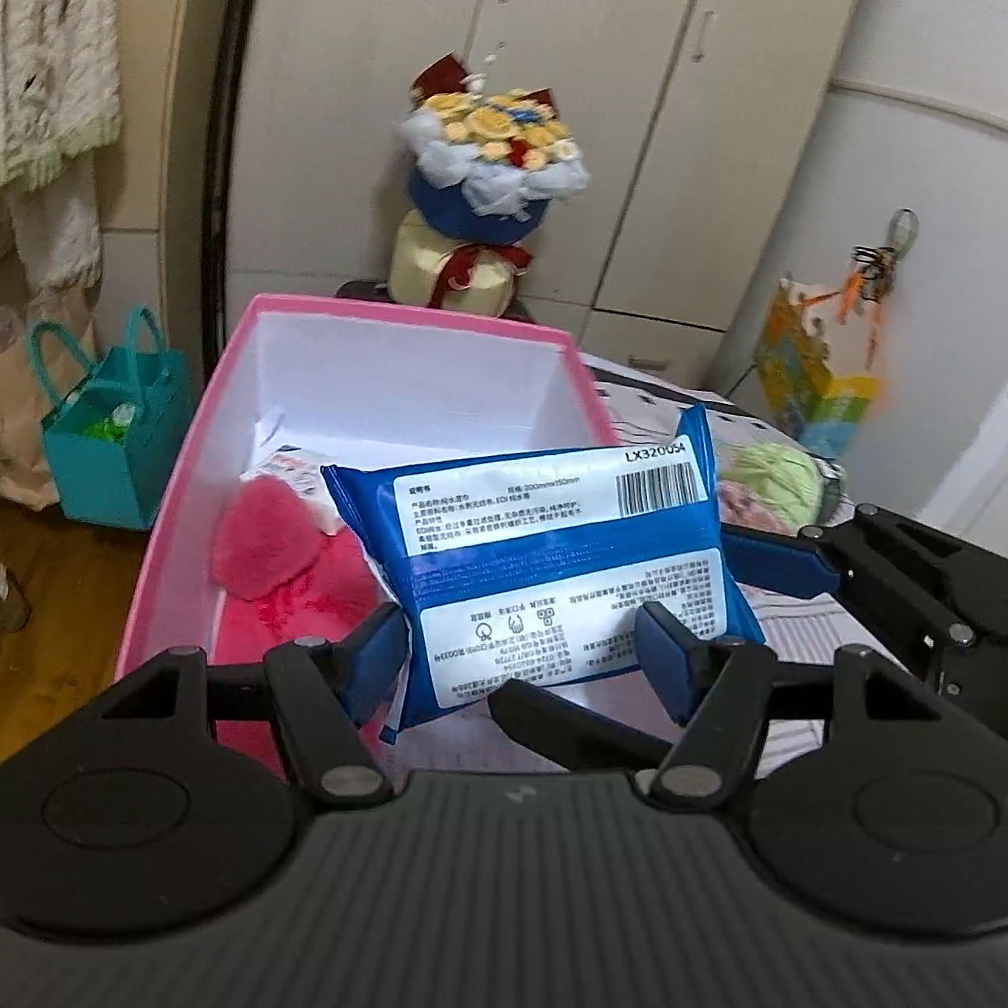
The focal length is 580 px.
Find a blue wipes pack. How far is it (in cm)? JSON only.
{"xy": [550, 559], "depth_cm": 15.7}
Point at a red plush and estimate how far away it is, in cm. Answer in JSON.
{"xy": [271, 534], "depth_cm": 27.3}
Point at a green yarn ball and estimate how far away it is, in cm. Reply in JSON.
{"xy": [775, 473], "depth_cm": 41.6}
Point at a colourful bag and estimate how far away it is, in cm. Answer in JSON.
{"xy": [812, 372], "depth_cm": 82.7}
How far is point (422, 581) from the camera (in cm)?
15.0
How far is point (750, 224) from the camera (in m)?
1.075
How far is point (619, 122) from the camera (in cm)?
88.6
